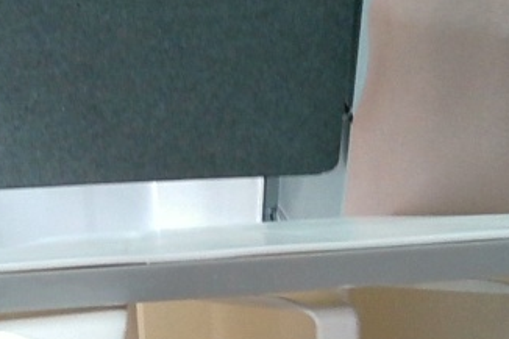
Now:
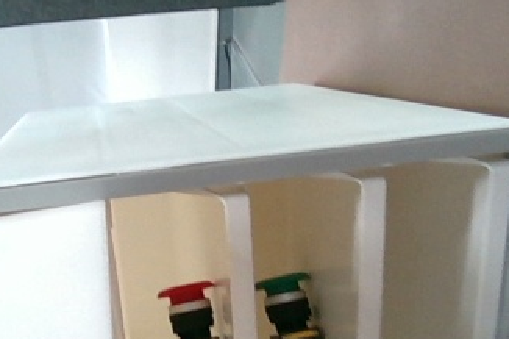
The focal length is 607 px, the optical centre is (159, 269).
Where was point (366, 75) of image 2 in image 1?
[464, 200]
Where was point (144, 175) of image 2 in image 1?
[190, 265]
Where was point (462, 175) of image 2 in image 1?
out of view
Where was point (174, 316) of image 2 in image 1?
out of view
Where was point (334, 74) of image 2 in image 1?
[418, 204]
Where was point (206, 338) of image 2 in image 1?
out of view
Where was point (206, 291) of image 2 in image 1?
out of view
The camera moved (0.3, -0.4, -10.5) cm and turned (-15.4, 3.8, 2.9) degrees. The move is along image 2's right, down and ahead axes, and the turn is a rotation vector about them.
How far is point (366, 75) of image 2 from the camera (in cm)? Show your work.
Match in image 1: (464, 200)
Lens distortion: small
Corrected for the turn = (464, 200) rotated by (15.4, -3.8, -2.9) degrees = (427, 15)
Parallax in x = 427 - 366 = 61 px
Pixels from centre = 427 - 159 = 268 px
Depth = (focal length × move right - pixels from centre × move ahead) / parallax = (607 × 0.3 - 268 × (-10.5)) / 61 = (182.1 - (-2814)) / 61 = 2996.1 / 61 = 49.1 cm
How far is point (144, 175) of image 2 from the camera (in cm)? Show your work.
Match in image 1: (190, 265)
Lens distortion: small
Corrected for the turn = (190, 265) rotated by (15.4, -3.8, -2.9) degrees = (145, 97)
Parallax in y = 97 - 175 = -78 px
Pixels from centre = 97 - 269 = -172 px
Depth = (focal length × move down - pixels from centre × move ahead) / parallax = (607 × (-0.4) - (-172) × (-10.5)) / (-78) = (-242.8 - 1806) / (-78) = -2048.8 / (-78) = 26.3 cm
